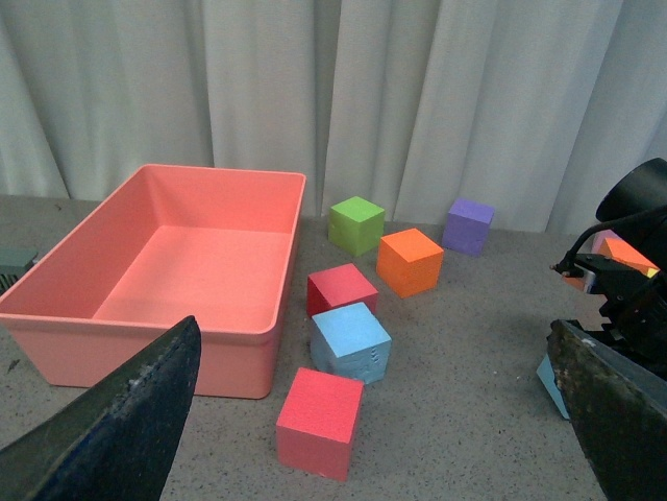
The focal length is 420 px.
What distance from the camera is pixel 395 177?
69.1cm

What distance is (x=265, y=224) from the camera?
2.163 feet

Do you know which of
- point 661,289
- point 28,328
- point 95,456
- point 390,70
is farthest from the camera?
point 390,70

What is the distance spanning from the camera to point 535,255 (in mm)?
664

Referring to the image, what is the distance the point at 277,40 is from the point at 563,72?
1.307ft

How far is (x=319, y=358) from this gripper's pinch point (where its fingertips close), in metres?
0.34

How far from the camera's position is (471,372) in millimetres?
452

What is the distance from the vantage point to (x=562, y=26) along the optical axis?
54.5 centimetres

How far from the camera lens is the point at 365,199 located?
0.70m

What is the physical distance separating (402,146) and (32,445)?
0.65 metres

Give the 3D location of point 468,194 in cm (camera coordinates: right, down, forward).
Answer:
(22.8, -10.4, 69.9)

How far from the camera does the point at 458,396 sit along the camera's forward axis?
42.4cm

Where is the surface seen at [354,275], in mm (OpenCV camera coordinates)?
(26, 21, 487)

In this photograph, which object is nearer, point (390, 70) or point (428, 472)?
point (428, 472)

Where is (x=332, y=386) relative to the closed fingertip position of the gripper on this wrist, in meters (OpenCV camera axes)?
(-0.010, 0.092, 0.252)

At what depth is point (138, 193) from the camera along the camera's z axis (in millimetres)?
594

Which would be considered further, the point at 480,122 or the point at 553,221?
the point at 553,221

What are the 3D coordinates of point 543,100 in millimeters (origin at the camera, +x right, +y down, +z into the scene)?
(305, -225, 597)

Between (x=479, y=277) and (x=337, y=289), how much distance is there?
250 millimetres

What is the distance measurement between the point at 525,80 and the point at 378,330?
431mm

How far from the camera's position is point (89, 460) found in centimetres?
6.1

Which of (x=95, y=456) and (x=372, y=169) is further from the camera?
(x=372, y=169)

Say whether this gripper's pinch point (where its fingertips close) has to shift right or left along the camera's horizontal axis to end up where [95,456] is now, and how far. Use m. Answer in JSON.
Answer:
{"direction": "left", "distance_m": 0.046}

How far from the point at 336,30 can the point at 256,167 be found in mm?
238

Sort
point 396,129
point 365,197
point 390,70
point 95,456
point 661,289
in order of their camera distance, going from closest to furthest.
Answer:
point 95,456 → point 661,289 → point 390,70 → point 396,129 → point 365,197

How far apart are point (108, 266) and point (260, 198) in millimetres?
229

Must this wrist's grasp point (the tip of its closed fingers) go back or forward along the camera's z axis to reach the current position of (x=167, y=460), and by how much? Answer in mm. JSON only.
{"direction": "back", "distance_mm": 17}
